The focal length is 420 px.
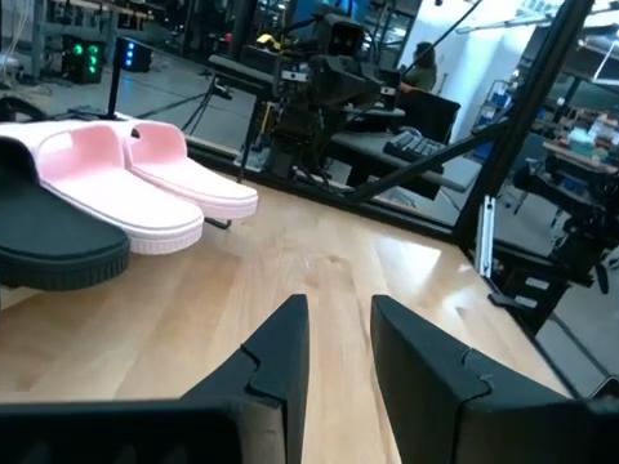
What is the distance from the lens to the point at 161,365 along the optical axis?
0.300 metres

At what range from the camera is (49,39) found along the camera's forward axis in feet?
14.325

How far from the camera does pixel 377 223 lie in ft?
2.511

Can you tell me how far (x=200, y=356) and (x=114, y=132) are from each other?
0.226 metres

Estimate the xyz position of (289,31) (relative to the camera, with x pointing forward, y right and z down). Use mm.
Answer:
(627, -31, -301)

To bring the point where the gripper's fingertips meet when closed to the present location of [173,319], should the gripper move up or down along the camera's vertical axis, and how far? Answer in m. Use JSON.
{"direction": "down", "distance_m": 0.054}

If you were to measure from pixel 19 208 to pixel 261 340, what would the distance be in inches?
11.27

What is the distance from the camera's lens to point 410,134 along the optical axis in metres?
1.429

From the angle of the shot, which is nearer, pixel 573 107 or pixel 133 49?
pixel 573 107

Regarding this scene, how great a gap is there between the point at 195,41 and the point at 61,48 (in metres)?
1.616

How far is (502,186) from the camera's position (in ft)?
2.490

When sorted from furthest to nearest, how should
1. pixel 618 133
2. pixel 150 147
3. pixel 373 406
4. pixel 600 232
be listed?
1. pixel 618 133
2. pixel 600 232
3. pixel 150 147
4. pixel 373 406

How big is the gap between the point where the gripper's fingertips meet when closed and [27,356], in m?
0.260

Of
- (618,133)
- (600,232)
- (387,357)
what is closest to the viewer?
(387,357)

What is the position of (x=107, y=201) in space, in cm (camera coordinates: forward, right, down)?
(33.3, -16.4, -2.4)

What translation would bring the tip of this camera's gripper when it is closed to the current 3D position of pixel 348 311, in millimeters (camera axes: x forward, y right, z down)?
(347, 35, 67)

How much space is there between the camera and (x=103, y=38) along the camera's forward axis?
4980mm

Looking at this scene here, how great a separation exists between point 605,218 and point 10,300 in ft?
2.876

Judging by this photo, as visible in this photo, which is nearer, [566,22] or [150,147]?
[150,147]

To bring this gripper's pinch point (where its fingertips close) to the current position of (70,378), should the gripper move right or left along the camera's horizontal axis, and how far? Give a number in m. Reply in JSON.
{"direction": "left", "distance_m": 0.163}

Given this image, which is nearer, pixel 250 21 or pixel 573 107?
pixel 250 21

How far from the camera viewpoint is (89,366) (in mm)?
278

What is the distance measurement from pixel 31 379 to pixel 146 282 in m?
0.138

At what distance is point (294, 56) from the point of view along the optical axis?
1.774 ft

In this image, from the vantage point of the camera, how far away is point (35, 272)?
0.236 m

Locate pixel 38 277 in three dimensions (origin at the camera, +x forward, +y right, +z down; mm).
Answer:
(237, -158, 27)

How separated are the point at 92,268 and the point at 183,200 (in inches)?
6.56
